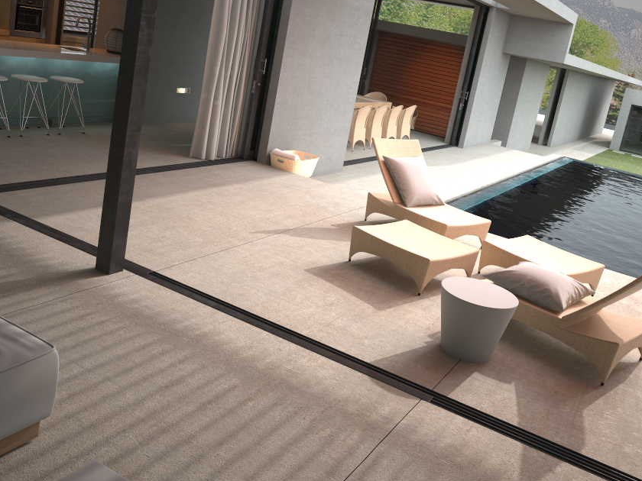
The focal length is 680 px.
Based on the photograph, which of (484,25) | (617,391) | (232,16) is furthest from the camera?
(484,25)

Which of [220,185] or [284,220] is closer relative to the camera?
[284,220]

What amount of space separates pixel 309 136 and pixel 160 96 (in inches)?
88.5

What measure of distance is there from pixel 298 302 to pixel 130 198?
1268 millimetres

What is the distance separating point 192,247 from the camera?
513cm

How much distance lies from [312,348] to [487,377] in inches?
40.3

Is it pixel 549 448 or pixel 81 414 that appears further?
pixel 549 448

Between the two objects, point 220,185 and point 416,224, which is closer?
point 416,224

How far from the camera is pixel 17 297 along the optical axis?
383cm

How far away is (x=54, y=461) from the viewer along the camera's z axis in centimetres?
264

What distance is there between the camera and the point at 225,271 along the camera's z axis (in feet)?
15.7

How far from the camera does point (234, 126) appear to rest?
8.25 metres

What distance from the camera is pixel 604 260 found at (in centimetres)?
817

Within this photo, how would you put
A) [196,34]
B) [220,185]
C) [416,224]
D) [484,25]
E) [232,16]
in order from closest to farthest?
1. [416,224]
2. [220,185]
3. [232,16]
4. [196,34]
5. [484,25]

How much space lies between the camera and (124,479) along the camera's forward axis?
2236 mm

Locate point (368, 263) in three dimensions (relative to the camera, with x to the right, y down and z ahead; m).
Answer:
(0.38, 0.19, 5.50)

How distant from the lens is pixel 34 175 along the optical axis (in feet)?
20.1

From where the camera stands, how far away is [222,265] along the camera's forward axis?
490cm

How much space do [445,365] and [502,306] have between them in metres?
0.48

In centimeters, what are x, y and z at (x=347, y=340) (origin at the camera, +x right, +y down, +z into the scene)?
(16, 59, 410)

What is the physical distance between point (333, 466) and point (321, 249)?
113 inches

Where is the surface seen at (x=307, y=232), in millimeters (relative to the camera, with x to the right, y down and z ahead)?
(-118, -74, 6021)

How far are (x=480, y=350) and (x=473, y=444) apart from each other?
918mm
